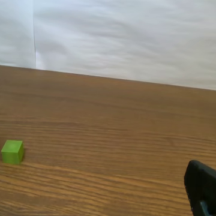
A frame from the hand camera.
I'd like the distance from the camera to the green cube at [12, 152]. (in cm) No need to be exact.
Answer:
31 centimetres
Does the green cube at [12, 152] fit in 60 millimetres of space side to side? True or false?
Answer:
true
